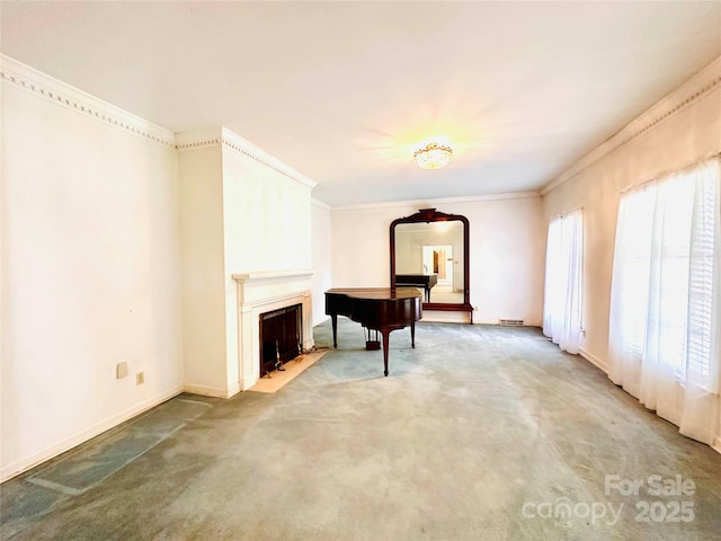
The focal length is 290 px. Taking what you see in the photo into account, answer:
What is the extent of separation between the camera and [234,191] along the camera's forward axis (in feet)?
9.42

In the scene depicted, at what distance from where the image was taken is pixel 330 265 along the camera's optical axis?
671cm

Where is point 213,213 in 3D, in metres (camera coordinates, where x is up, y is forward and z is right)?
(0.54, 2.76, -1.40)

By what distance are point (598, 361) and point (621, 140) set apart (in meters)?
2.42

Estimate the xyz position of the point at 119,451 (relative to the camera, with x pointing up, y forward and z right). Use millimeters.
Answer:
(-1252, 2000, -1666)

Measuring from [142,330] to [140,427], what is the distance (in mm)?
777

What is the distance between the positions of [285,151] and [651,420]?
13.5ft

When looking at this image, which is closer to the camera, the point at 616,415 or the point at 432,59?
the point at 432,59

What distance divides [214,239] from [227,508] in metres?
2.11

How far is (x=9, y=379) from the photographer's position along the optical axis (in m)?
1.74

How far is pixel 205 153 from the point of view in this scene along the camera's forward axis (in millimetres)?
2766

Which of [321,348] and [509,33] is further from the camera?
[321,348]

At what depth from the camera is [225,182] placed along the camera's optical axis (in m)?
2.76

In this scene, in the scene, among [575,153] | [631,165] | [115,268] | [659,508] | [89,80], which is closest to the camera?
[659,508]

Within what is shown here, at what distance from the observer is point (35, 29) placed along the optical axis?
1.50 m

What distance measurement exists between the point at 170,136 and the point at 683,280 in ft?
14.8

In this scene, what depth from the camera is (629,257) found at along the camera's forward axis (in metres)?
2.75

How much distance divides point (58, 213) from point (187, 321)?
133cm

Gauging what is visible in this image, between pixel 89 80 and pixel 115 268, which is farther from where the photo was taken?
pixel 115 268

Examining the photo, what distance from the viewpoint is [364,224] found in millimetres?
6465

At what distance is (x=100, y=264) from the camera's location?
222 cm

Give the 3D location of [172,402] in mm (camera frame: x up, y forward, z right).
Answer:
(-1232, 2688, -1746)

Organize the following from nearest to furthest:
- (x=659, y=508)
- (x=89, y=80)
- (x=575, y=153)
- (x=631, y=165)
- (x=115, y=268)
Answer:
(x=659, y=508)
(x=89, y=80)
(x=115, y=268)
(x=631, y=165)
(x=575, y=153)
